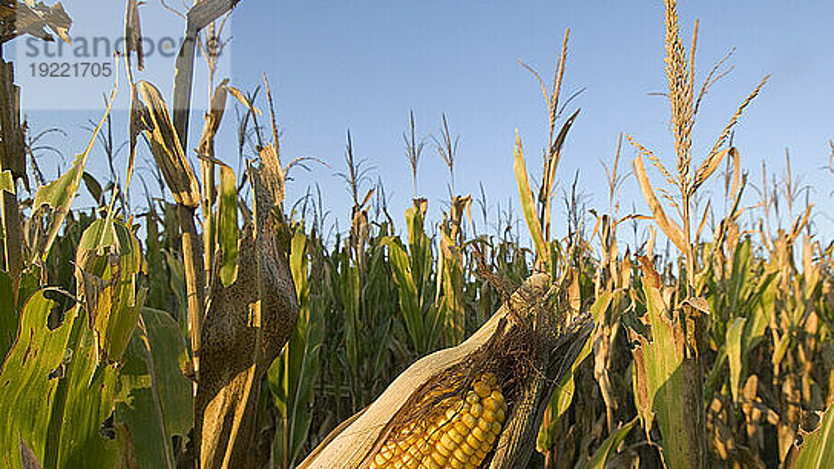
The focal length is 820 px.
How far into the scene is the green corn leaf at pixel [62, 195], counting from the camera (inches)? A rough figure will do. It's 30 inches away.
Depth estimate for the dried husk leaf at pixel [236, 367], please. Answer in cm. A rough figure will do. About 58 centimetres from the camera.
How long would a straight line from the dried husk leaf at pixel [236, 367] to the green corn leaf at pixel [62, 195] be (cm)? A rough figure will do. They're about 31 centimetres apart.
